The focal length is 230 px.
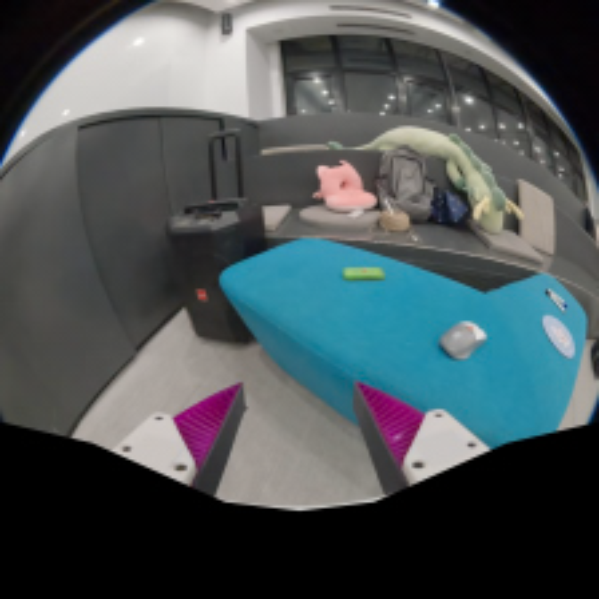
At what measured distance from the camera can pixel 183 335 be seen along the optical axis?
1.094m

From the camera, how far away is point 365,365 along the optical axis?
0.386 meters

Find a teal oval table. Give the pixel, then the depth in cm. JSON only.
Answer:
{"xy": [362, 308], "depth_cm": 51.8}

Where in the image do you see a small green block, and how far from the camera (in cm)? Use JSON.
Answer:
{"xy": [362, 271], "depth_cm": 63.4}

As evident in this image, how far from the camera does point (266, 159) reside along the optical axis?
52.82 inches

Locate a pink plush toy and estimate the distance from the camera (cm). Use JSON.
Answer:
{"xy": [346, 188], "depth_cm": 124.6}

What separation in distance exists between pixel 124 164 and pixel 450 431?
46.74 inches

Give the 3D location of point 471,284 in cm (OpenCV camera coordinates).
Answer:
(76.7, -6.1, 83.4)

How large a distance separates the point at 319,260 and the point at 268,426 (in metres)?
0.588

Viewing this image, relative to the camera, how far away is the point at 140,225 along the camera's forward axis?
859 mm

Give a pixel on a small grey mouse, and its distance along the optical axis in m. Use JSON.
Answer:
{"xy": [466, 338], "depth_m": 0.355}

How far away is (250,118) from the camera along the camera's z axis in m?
1.451

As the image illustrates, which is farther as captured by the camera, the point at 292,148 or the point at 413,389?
the point at 292,148

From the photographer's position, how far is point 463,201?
1.035 metres

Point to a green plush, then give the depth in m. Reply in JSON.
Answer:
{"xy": [480, 185], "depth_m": 0.840}

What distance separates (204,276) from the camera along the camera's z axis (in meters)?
0.815

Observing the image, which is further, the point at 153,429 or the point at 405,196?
the point at 405,196

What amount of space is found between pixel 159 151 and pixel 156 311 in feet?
2.733

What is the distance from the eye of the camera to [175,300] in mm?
1194

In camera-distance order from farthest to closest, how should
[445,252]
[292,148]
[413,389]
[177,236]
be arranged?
[292,148], [445,252], [177,236], [413,389]

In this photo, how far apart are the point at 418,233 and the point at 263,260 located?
29.43 inches

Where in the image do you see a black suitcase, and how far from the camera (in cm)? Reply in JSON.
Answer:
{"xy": [215, 268], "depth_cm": 78.4}

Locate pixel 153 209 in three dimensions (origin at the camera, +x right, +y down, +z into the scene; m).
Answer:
(-0.711, -0.432, 0.916)
